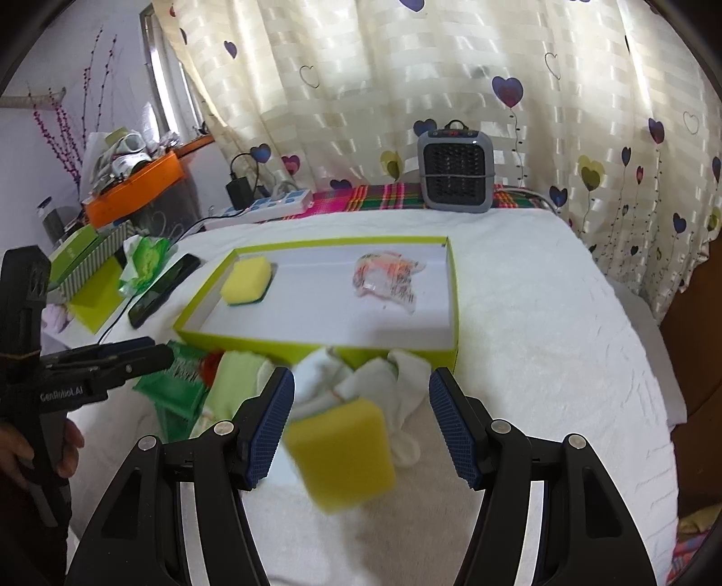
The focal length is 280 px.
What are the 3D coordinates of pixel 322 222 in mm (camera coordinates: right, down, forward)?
(-61, -134, 447)

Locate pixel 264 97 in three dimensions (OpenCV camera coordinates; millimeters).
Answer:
(-199, -434, 441)

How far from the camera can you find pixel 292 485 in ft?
0.510

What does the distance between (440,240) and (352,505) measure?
0.839 feet

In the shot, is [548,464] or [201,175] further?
[201,175]

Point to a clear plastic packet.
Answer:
(387,277)

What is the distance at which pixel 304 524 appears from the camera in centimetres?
13.4

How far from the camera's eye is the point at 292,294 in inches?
11.79

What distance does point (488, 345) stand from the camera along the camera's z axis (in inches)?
8.38

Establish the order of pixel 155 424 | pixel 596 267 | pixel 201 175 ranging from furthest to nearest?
pixel 201 175
pixel 596 267
pixel 155 424

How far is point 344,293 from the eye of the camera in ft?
0.936

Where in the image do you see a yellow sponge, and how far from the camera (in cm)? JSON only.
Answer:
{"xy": [247, 275], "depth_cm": 29.3}

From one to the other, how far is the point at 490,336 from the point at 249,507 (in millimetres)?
234

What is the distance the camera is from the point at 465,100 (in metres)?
0.375

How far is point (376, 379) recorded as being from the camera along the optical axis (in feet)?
0.547

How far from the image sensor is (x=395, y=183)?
53.7cm

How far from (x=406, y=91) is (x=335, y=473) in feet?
1.763

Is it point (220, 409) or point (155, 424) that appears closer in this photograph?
point (220, 409)

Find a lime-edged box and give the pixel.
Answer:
(315, 349)

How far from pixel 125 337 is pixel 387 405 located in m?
0.410
